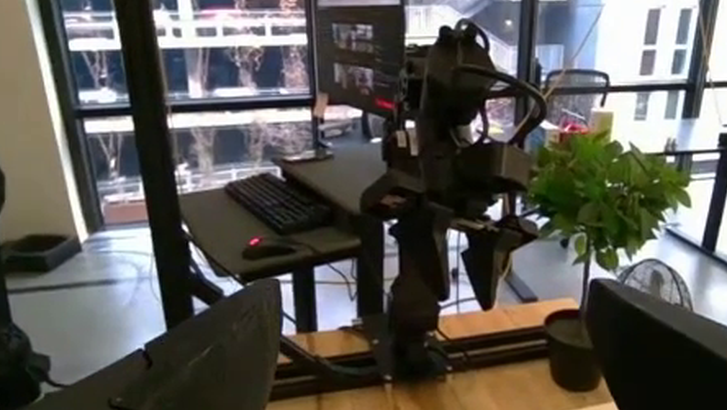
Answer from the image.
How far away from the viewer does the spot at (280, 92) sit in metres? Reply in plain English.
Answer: 3.80 metres.
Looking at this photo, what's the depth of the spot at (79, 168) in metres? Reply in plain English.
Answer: 3.80 metres or so.
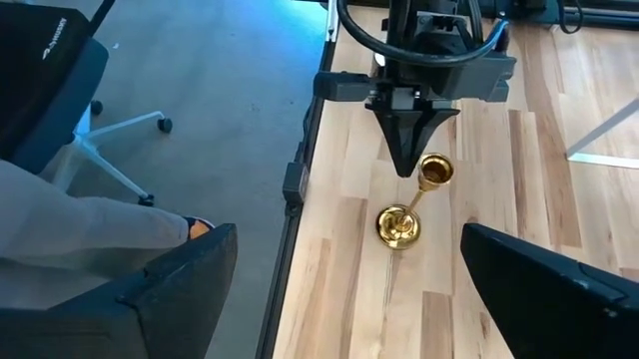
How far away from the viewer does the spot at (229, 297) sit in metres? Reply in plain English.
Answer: 1.27 metres.
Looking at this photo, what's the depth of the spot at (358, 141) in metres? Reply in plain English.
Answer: 0.54 metres or so.
